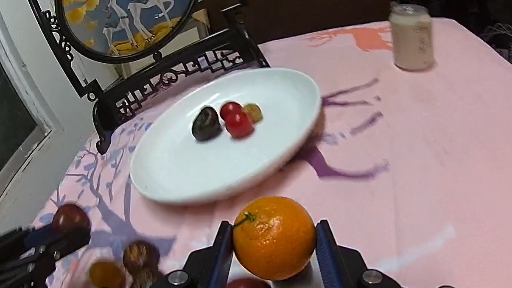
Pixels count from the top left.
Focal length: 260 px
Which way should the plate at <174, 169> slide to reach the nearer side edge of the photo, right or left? left
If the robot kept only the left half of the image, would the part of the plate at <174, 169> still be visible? yes
